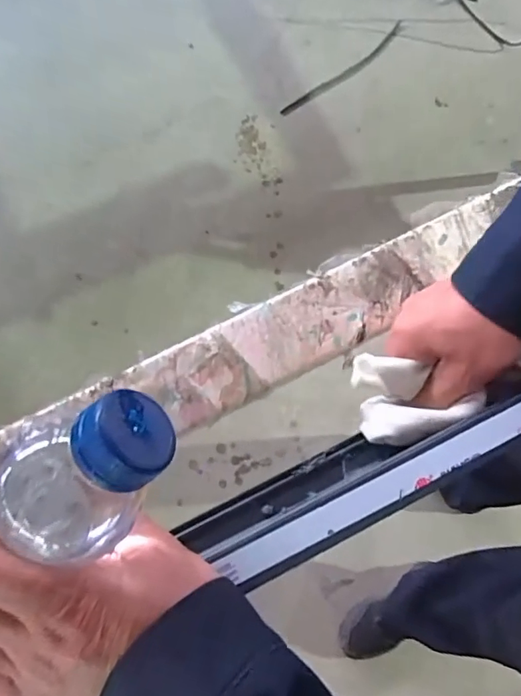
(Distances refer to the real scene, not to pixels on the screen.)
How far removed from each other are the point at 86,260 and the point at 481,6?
1.406 meters

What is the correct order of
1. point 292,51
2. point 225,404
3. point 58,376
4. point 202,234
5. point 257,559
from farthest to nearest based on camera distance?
1. point 292,51
2. point 202,234
3. point 58,376
4. point 225,404
5. point 257,559

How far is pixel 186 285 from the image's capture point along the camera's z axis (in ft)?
4.158

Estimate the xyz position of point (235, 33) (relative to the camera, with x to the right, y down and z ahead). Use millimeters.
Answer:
(-71, -898, 1452)

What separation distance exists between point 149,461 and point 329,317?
9.03 inches

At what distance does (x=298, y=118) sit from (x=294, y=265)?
1.481 feet

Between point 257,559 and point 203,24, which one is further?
point 203,24

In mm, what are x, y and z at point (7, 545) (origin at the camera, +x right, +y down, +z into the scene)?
(-107, 83, 214)

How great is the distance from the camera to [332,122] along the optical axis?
4.645 feet

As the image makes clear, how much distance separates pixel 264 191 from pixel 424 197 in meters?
0.428

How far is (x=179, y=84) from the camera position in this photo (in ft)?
4.695

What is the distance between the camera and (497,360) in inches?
12.23

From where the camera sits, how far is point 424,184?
1.367 metres

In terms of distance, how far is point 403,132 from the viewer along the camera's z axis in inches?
56.71

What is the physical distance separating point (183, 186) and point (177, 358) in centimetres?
100.2

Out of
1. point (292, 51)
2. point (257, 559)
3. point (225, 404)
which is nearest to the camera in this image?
point (257, 559)

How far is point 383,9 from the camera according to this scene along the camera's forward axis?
1.521m

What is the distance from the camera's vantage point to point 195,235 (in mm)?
1272

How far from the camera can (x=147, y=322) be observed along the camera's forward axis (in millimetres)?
1253

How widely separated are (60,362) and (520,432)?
1092 mm

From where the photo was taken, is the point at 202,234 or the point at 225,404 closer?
the point at 225,404

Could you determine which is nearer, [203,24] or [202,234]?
[202,234]

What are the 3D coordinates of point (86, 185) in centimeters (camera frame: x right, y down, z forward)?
(-44.0, -41.0, 128.1)
